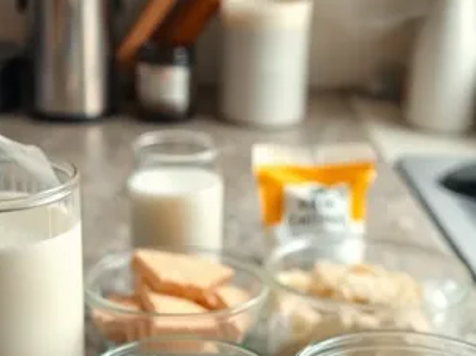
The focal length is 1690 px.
est. length of the glass bowl of bread slices at (174, 296): 0.14 m
the glass milk bottle at (176, 192) observed depth: 1.41 m
the glass milk bottle at (176, 192) width (real): 0.08 m
